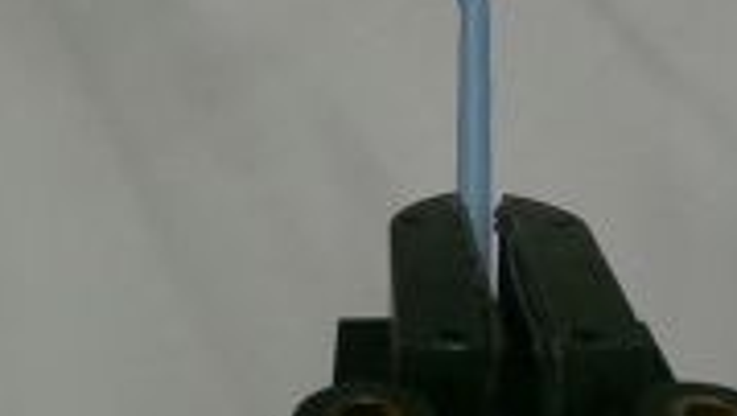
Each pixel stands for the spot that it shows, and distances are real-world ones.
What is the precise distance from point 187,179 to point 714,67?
0.12m

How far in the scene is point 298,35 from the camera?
218 mm

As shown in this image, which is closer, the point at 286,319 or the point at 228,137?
the point at 286,319

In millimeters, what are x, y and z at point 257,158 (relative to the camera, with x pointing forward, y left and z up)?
(202, 25, 11)

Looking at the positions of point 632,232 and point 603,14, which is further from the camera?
point 603,14

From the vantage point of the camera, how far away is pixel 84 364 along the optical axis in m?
0.18

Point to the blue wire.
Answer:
(475, 96)

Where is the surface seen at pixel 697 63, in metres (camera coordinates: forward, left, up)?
(0.193, -0.072, 0.032)

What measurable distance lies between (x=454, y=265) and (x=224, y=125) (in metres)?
0.13

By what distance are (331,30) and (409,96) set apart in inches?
1.13

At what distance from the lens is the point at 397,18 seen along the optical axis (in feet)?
0.70

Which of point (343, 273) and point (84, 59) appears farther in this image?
point (84, 59)

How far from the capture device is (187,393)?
178mm

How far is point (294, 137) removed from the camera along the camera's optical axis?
20.3 centimetres

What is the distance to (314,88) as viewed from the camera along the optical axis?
20.9cm

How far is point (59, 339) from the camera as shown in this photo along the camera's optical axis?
7.43 inches

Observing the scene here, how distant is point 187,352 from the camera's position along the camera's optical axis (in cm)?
18.2

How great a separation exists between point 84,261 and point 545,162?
0.10 metres
